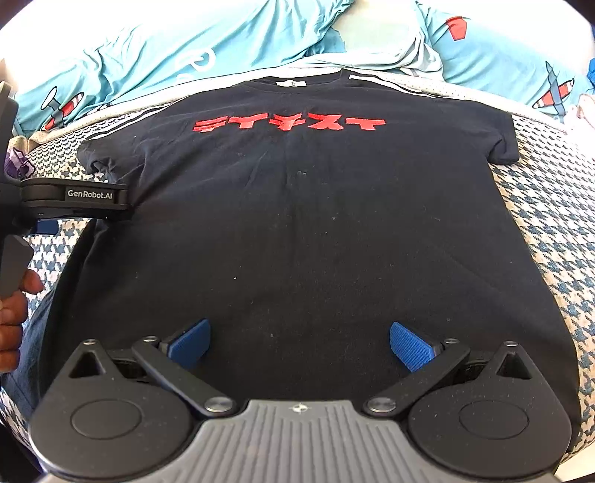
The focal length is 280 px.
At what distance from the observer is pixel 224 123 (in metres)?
0.29

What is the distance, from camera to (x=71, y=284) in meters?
0.16

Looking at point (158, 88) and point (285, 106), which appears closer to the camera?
point (285, 106)

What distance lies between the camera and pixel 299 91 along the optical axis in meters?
0.33

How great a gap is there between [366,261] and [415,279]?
0.03 m

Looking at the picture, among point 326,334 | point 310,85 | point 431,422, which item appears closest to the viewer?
point 431,422

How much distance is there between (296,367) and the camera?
137mm

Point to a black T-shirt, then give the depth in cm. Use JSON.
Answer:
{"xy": [298, 223], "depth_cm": 19.7}

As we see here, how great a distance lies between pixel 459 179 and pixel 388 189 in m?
0.08

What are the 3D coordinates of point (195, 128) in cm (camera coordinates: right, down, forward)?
(-12.4, -15.5, 29.0)

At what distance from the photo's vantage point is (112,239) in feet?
0.63

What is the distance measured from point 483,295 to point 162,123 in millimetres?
404

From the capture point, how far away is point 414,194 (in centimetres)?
21.2

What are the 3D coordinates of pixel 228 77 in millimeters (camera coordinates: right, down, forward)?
(-119, -305, 387)

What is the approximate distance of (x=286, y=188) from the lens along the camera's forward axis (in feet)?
0.72

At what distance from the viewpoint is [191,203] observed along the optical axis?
0.21 meters

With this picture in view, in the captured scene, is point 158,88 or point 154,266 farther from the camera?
point 158,88

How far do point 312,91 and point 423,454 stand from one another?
39.3 centimetres
